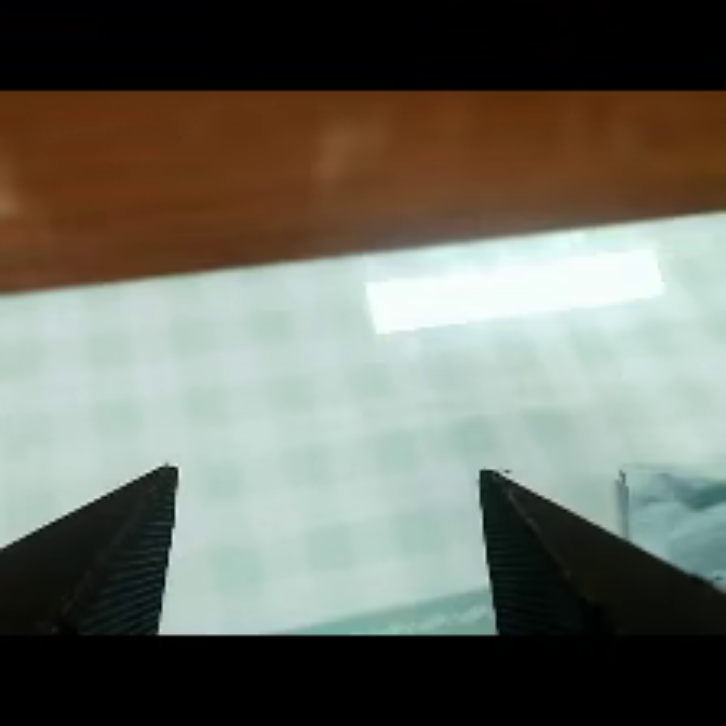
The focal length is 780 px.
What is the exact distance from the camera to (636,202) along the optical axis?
0.900 meters

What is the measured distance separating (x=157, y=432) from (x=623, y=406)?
17.05 inches

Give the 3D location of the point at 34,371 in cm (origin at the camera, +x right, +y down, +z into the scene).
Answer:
(-27.3, -0.4, 69.9)

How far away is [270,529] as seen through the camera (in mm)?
639

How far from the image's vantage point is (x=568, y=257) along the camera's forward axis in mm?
836

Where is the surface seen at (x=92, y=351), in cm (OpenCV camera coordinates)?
(-22.6, -2.2, 71.6)

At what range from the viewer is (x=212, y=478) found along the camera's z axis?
0.659 m

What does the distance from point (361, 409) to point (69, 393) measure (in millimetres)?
260

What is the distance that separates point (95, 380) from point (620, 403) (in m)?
0.488

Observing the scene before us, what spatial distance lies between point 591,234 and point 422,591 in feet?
1.492

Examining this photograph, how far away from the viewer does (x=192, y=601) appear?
60.3 cm

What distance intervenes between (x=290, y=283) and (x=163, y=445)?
0.213 meters

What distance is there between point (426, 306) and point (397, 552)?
261 mm

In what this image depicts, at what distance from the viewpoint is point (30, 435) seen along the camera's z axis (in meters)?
0.665

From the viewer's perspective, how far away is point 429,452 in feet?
2.273

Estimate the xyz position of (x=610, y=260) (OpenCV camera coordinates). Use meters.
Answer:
(0.294, -0.124, 0.839)

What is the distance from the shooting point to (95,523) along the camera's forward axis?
9.9 cm

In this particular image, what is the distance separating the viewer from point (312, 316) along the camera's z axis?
0.762 metres
